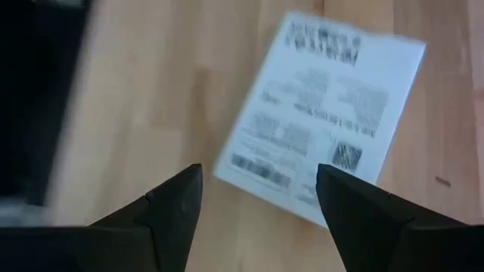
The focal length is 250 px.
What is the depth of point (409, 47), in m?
0.13
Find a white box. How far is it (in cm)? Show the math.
Pixel: (321, 112)
Edges: (280, 206), (361, 30)
Size in the image = sqrt((361 - 280)^2 + (206 - 30)^2) = 194 px
True size ≈ 10.8 cm
Distance = focal length * true size / size in the image = 250 * 10.8 / 194 = 13.9 cm
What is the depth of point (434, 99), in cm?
14.7
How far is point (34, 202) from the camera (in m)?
0.19
